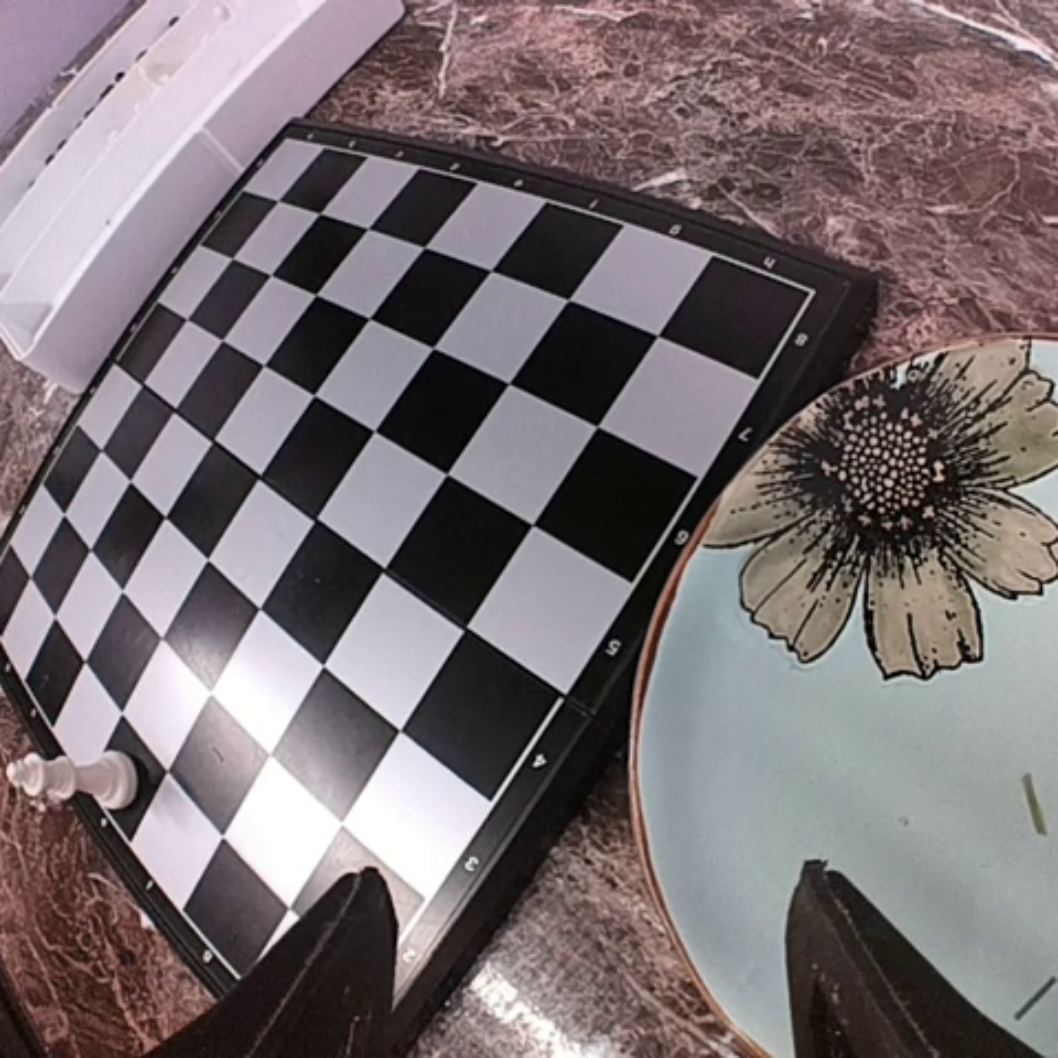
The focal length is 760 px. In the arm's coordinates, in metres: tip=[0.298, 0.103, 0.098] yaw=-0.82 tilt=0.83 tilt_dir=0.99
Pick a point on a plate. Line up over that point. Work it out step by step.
Plate: pixel (977, 651)
Where the gripper would land: (672, 867)
Offset right in the image ≈ 0.074 m
Offset up in the image ≈ 0.046 m
Image right, in the arm's axes = (cos(yaw), sin(yaw)) = (cos(-0.82), sin(-0.82)) = (0.682, -0.731)
Image up, in the arm's axes = (-sin(yaw), cos(yaw)) = (0.731, 0.682)
Move = offset right · image right + offset up · image up = 0.074 · (0.682, -0.731) + 0.046 · (0.731, 0.682) = (0.084, -0.023) m
New position = tip + move = (0.298, 0.103) + (0.084, -0.023) = (0.382, 0.080) m
Distance to move = √(0.084² + (-0.023)²) = 0.087 m
Lined up already (within 0.02 m)? 0.087 ≥ 0.02, so no
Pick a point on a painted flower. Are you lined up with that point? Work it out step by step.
Painted flower: pixel (880, 497)
Where the gripper would land: (672, 867)
Offset right in the image ≈ 0.054 m
Offset up in the image ≈ 0.086 m
Image right, in the arm's axes = (cos(yaw), sin(yaw)) = (cos(-0.82), sin(-0.82)) = (0.682, -0.731)
Image up, in the arm's axes = (-sin(yaw), cos(yaw)) = (0.731, 0.682)
Move = offset right · image right + offset up · image up = 0.054 · (0.682, -0.731) + 0.086 · (0.731, 0.682) = (0.100, 0.019) m
New position = tip + move = (0.298, 0.103) + (0.100, 0.019) = (0.398, 0.122) m
Distance to move = √(0.100² + 0.019²) = 0.102 m
Lined up (within 0.02 m)? 0.102 ≥ 0.02, so no
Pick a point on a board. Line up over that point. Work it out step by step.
Board: pixel (340, 545)
Where the gripper would land: (672, 867)
Offset right in the image ≈ -0.096 m
Offset up in the image ≈ 0.087 m
Image right, in the arm's axes = (cos(yaw), sin(yaw)) = (cos(-0.82), sin(-0.82)) = (0.682, -0.731)
Image up, in the arm's axes = (-sin(yaw), cos(yaw)) = (0.731, 0.682)
Move = offset right · image right + offset up · image up = -0.096 · (0.682, -0.731) + 0.087 · (0.731, 0.682) = (-0.002, 0.130) m
New position = tip + move = (0.298, 0.103) + (-0.002, 0.130) = (0.296, 0.233) m
Distance to move = √((-0.002)² + 0.130²) = 0.130 m
Lined up already (within 0.02 m)? 0.130 ≥ 0.02, so no
